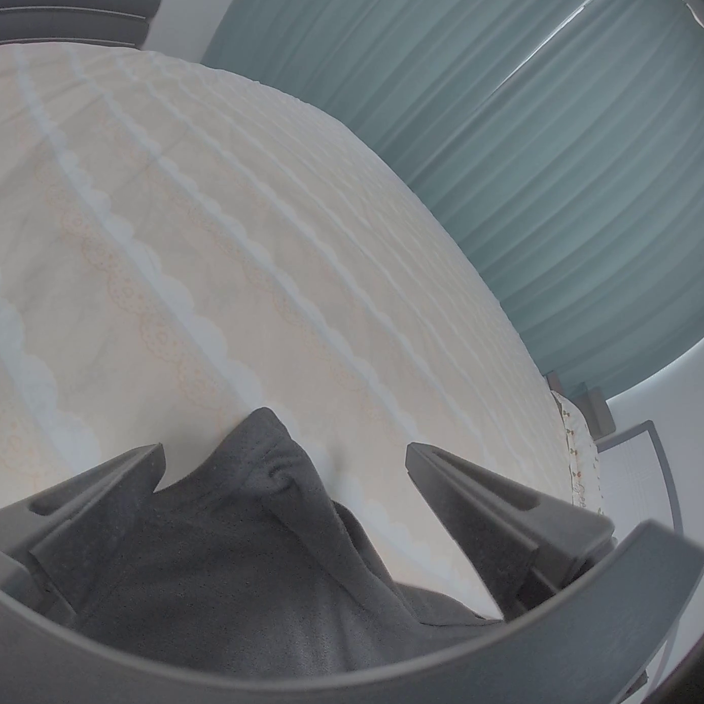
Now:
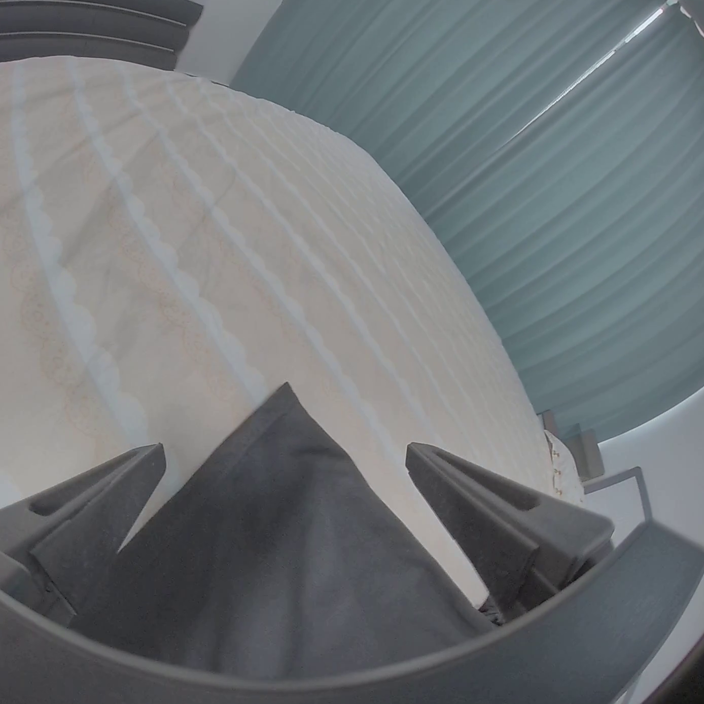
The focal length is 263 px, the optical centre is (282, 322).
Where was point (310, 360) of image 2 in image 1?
[283, 310]
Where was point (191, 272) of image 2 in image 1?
[126, 214]
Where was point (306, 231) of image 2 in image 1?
[273, 179]
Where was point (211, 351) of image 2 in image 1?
[145, 299]
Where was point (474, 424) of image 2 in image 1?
[487, 384]
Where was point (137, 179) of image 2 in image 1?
[72, 135]
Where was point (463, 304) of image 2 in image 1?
[457, 264]
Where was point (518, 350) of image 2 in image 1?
[517, 312]
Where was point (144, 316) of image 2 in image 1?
[60, 263]
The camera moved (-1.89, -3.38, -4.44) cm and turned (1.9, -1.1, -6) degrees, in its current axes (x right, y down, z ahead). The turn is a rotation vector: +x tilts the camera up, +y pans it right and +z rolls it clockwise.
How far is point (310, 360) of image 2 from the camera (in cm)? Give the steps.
Match in image 1: (283, 310)
Lens distortion: small
Corrected for the turn = (283, 310) rotated by (-1.9, 1.1, 6) degrees = (289, 319)
Parallax in y = 319 − 360 = -41 px
Pixels from centre = 319 − 322 = -3 px
Depth = (focal length × move down − pixels from centre × move ahead) ÷ parallax = (263 × (-3.38) − (-3) × (-4.44)) ÷ (-41) = (-888.94 − 13.32) ÷ (-41) = -902.26 ÷ (-41) = 22.0 cm
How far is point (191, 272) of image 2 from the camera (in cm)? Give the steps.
Match in image 1: (126, 214)
Lens distortion: too large to triangulate
Estimated depth ≈ 18.9 cm
